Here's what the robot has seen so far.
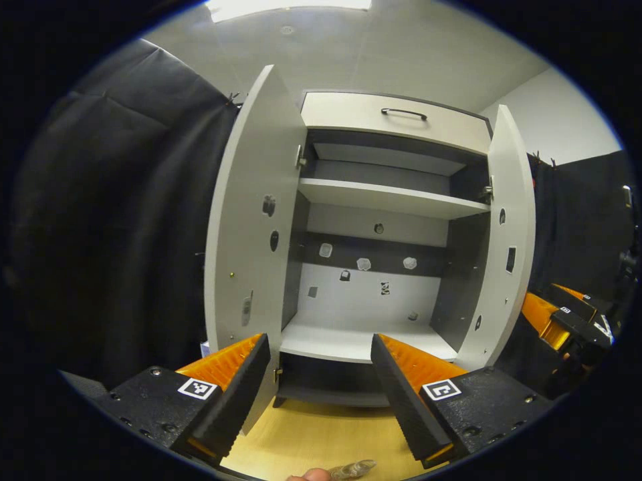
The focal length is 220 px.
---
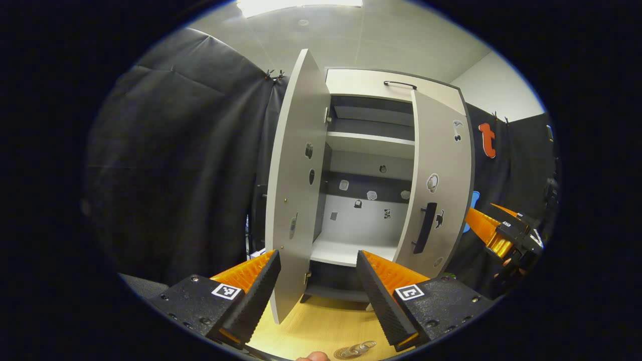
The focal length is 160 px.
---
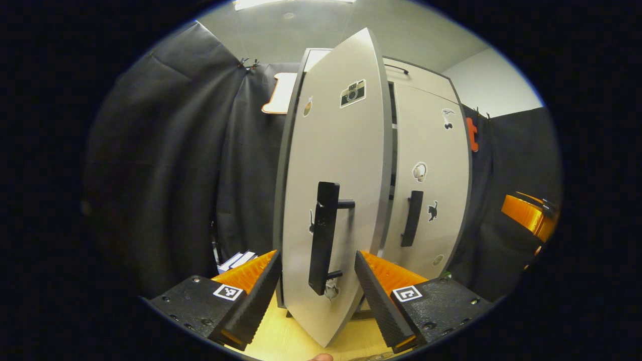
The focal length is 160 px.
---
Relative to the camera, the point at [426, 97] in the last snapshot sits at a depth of 0.356 m.
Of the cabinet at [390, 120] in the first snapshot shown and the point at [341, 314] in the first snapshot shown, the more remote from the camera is the point at [341, 314] in the first snapshot shown.
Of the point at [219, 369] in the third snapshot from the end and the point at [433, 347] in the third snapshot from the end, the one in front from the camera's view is the point at [219, 369] in the third snapshot from the end.
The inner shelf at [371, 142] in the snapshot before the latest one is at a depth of 0.500 m.
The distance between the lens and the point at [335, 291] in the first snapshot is 0.695 m.
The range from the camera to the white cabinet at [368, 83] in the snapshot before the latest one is 0.433 m.
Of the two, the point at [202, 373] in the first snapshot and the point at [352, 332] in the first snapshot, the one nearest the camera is the point at [202, 373] in the first snapshot.
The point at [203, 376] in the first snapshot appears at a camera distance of 0.077 m.
